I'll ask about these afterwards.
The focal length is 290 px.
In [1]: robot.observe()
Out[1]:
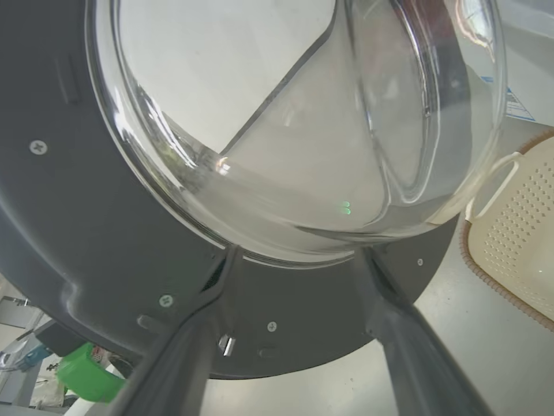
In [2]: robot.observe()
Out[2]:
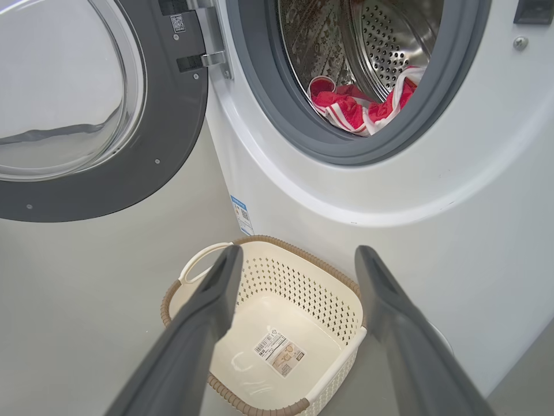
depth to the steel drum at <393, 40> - 49.6 centimeters
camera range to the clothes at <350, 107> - 40.1 centimeters
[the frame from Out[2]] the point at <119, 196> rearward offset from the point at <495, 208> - 25.0 centimeters
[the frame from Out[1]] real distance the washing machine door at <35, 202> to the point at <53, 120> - 4.0 centimeters
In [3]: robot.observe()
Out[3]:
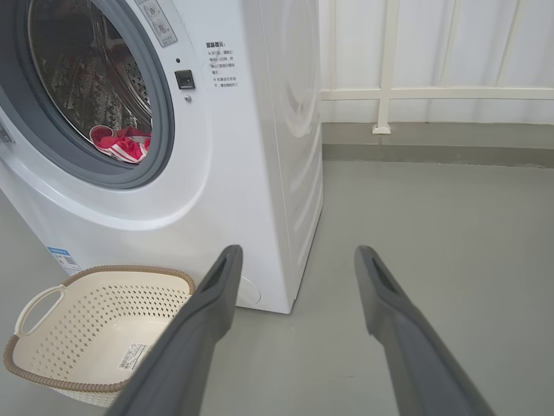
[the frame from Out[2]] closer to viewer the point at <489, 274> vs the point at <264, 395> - the point at <489, 274>
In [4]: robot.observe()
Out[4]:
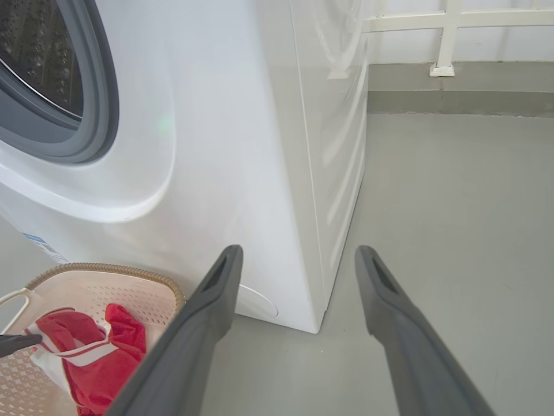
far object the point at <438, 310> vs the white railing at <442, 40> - the white railing at <442, 40>
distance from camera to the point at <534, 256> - 43.0 centimeters
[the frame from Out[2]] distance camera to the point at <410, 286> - 33.4 centimeters
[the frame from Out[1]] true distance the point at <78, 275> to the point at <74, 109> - 8.3 centimeters
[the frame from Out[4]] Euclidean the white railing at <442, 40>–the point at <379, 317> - 93.0 centimeters
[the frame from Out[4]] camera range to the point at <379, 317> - 7.8 centimeters
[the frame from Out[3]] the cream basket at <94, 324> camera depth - 57.9 centimeters
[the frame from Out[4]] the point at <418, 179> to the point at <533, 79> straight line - 48.8 centimeters
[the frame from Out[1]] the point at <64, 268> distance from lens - 14.1 centimeters
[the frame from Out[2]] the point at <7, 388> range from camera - 47.4 centimeters
